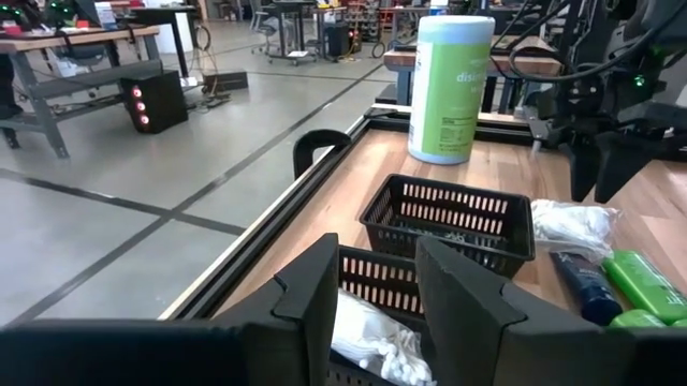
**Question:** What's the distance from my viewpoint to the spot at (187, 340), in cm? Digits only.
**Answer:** 3.5

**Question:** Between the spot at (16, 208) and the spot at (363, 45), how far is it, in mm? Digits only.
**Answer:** 5450

